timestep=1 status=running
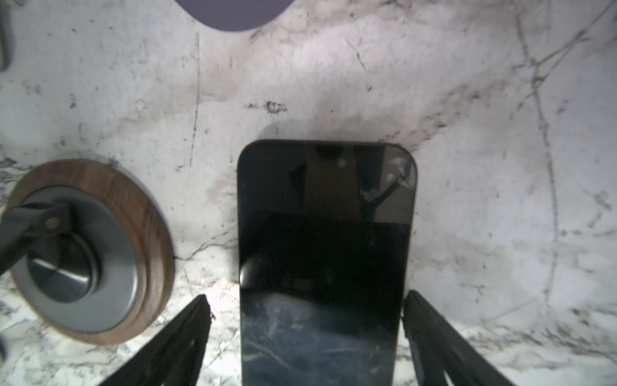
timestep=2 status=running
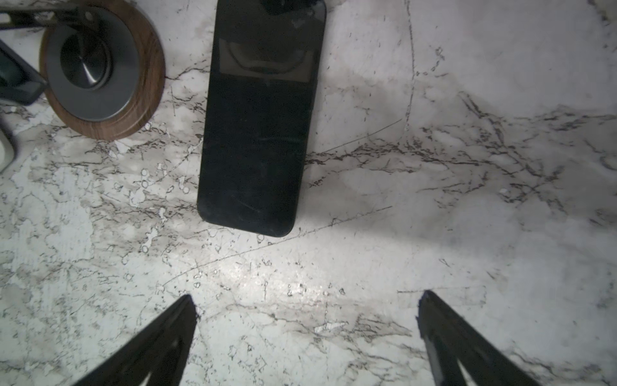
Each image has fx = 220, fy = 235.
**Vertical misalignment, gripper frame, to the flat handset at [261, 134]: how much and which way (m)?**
up 0.051 m

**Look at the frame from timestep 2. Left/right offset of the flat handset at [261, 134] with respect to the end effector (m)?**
left 0.024 m

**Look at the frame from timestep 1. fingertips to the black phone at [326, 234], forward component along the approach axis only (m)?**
0.010 m

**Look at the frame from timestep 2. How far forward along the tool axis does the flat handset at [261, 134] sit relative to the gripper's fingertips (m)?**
0.081 m

